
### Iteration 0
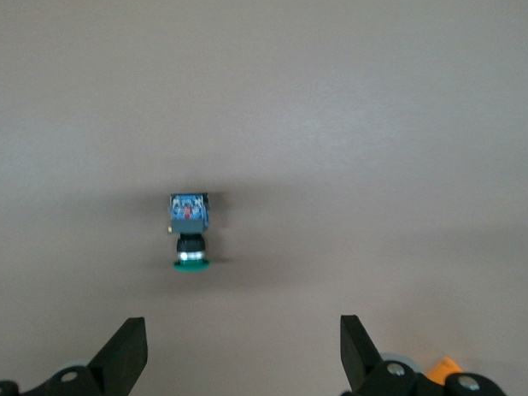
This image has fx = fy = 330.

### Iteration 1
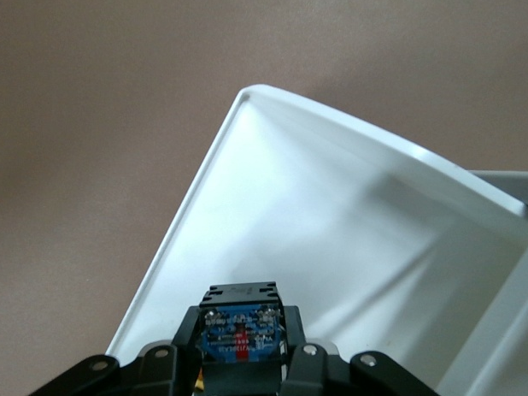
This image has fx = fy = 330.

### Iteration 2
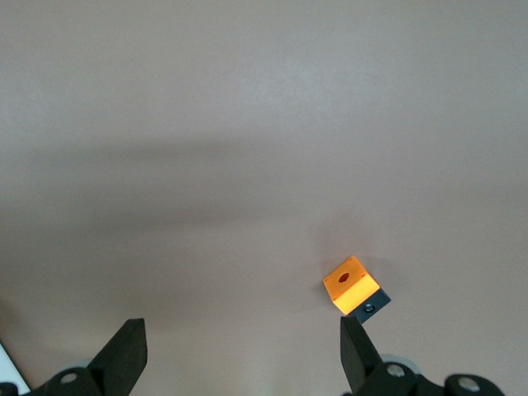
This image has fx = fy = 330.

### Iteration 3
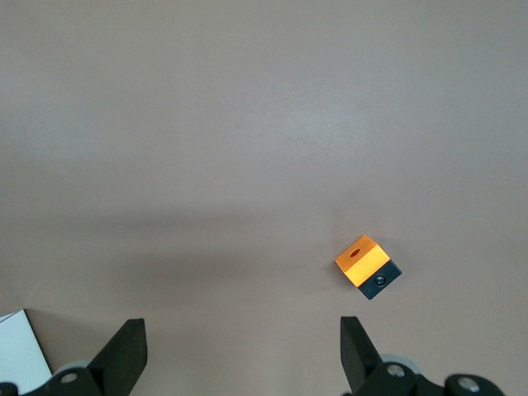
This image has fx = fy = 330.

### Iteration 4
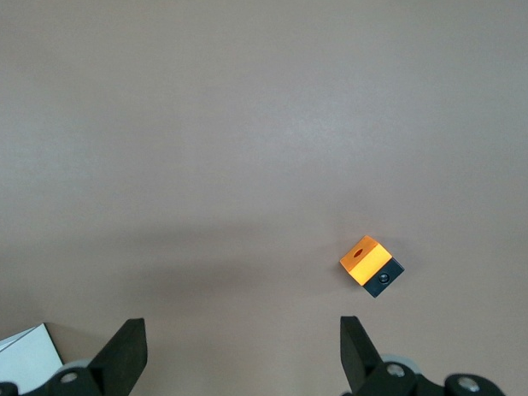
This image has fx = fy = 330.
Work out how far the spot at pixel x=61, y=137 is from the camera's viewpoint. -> The spot at pixel x=61, y=137 sits about 0.610 metres away.
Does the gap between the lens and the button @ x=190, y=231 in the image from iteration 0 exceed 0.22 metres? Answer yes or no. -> yes
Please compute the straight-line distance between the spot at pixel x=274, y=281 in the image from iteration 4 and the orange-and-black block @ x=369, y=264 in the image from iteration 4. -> Best guess: 0.185 metres.
